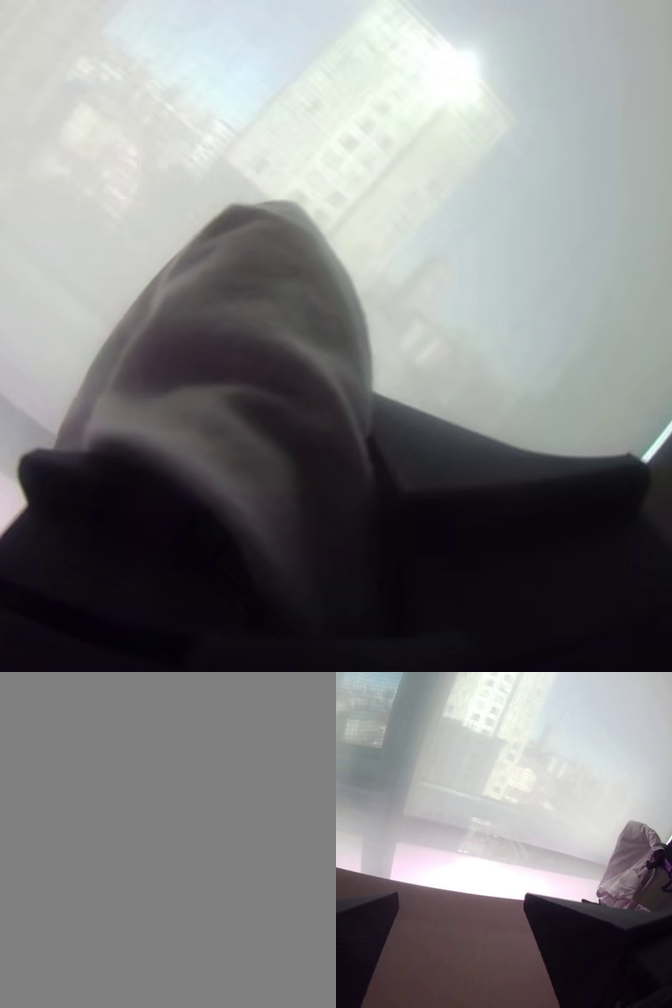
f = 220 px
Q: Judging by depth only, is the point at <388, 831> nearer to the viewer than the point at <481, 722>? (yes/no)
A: no
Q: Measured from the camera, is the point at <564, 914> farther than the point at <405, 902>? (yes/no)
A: no
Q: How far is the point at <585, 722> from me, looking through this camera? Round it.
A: 0.52 m
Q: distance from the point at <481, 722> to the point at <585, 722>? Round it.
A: 0.30 m
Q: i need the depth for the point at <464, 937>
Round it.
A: 0.47 m
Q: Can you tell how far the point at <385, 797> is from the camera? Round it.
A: 0.50 m
